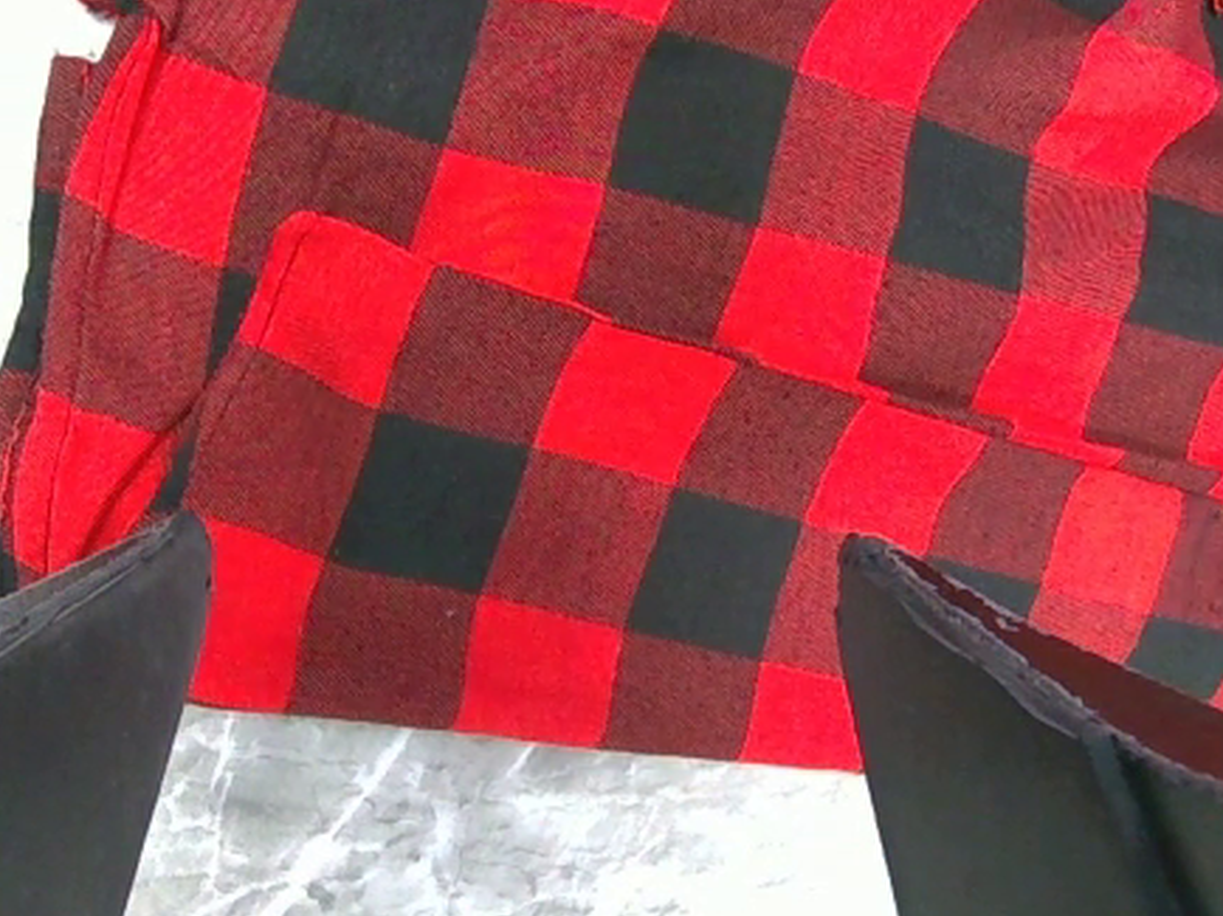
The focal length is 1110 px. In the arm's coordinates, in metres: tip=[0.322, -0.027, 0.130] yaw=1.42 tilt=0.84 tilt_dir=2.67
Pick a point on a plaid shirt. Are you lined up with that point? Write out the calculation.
Plaid shirt: pixel (626, 173)
Where the gripper would land if lowered straight down: (381, 452)
Gap right in the image ≈ 0.058 m
Gap up in the image ≈ 0.066 m
Image right, in the arm's axes = (cos(yaw), sin(yaw)) = (cos(1.42), sin(1.42)) = (0.150, 0.989)
Image up, in the arm's axes = (-sin(yaw), cos(yaw)) = (-0.989, 0.150)
Move = gap right × image right + gap up × image up = 0.058 × (0.150, 0.989) + 0.066 × (-0.989, 0.150) = (-0.057, 0.067) m
Target = tip + move = (0.322, -0.027) + (-0.057, 0.067) = (0.265, 0.040) m
Distance to move = √((-0.057)² + 0.067²) = 0.088 m
Lined up (within 0.02 m)? 0.088 ≥ 0.02, so no
